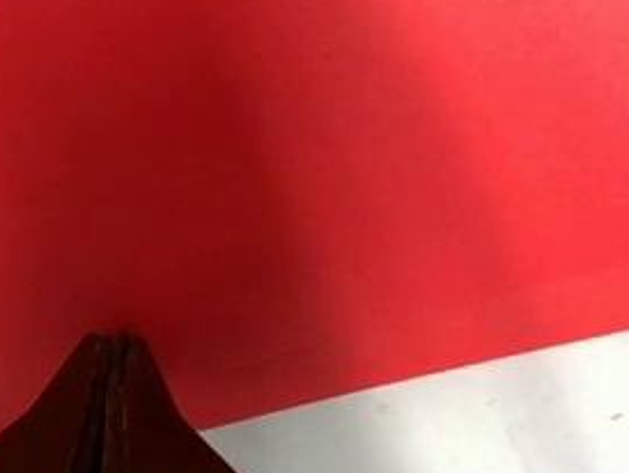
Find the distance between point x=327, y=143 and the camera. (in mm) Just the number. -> 132
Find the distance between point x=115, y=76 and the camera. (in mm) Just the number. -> 127
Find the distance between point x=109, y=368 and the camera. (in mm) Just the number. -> 125
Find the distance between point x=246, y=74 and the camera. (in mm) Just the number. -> 128
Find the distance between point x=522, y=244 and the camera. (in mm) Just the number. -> 139
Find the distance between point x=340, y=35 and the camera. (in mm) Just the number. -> 126
